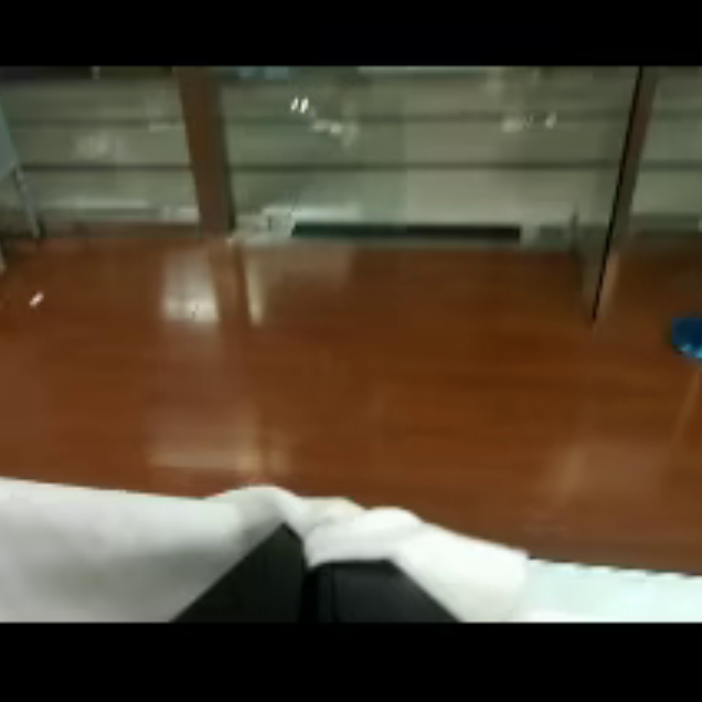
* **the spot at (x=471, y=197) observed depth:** 1.527m.
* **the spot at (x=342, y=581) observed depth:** 0.150m.
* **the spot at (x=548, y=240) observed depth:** 1.556m.
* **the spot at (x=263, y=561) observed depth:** 0.156m.
